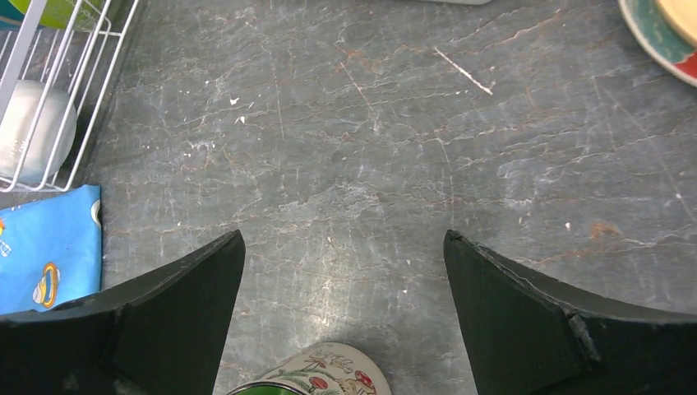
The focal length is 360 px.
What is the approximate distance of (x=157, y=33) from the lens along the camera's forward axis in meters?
0.428

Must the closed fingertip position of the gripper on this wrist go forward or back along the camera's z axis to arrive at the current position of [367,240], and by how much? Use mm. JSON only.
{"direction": "forward", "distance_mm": 159}

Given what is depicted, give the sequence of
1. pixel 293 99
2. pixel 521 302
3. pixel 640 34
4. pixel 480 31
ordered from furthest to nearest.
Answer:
1. pixel 293 99
2. pixel 480 31
3. pixel 640 34
4. pixel 521 302

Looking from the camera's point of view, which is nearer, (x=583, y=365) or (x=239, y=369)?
(x=583, y=365)

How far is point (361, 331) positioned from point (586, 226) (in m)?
0.192

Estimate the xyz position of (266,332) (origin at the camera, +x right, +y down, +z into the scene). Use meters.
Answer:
(-0.073, 0.121, 0.321)

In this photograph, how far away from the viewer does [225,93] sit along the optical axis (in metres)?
0.381

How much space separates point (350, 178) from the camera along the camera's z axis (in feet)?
1.057

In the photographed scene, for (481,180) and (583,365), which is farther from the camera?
(481,180)

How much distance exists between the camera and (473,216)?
28.6 centimetres

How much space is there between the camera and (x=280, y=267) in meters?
0.328

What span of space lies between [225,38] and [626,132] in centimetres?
39.1

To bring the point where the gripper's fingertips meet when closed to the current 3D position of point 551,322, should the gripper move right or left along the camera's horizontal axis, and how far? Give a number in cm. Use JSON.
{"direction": "right", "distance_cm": 4.3}

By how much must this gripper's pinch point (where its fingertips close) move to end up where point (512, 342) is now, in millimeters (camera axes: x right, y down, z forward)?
(43, 20, -60)

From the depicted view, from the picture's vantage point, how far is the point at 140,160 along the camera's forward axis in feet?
1.318

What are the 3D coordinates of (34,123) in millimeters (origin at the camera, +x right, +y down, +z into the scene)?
(-319, -77, 360)

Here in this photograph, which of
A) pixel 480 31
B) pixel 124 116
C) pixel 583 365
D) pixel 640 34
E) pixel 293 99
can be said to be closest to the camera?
pixel 583 365

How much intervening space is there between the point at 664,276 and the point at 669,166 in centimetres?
7.8

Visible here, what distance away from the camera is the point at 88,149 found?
43.1 centimetres

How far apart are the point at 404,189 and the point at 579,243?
5.38 inches

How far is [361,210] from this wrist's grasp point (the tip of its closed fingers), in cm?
16.6

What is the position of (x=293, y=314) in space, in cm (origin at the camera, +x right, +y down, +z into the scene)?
(-4.7, 10.3, 31.7)

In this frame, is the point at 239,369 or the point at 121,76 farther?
the point at 121,76

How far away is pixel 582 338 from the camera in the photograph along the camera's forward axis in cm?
6.2

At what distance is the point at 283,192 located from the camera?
0.341 meters

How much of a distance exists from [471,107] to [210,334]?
0.269 meters

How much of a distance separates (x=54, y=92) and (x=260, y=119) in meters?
0.241
